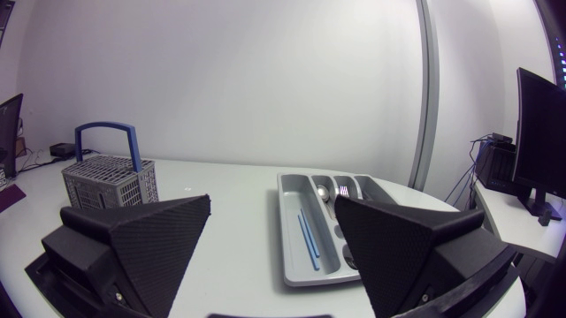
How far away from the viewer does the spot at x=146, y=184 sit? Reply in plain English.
The depth of the spot at x=146, y=184 is 35.5 cm.
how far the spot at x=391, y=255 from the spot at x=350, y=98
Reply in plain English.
Measured in 3D, the distance from the spot at x=391, y=255 to the spot at x=350, y=98 is 80.8 cm.
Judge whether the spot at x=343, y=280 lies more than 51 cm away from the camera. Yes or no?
no
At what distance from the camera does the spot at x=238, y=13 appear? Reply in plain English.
The camera sees the spot at x=238, y=13 at a depth of 67.7 cm.
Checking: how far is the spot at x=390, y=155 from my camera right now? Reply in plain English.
Along the camera's viewing axis, the spot at x=390, y=155 is 83.5 cm out.
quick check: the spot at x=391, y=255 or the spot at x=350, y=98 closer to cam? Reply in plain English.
Between the spot at x=391, y=255 and the spot at x=350, y=98, the one more in the foreground is the spot at x=391, y=255.
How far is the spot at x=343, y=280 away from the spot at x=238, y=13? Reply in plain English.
The Euclidean distance from the spot at x=343, y=280 to the spot at x=238, y=13 measures 89.8 cm.
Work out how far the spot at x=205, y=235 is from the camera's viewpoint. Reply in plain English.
The estimated depth of the spot at x=205, y=235 from the camera is 34.9 cm.
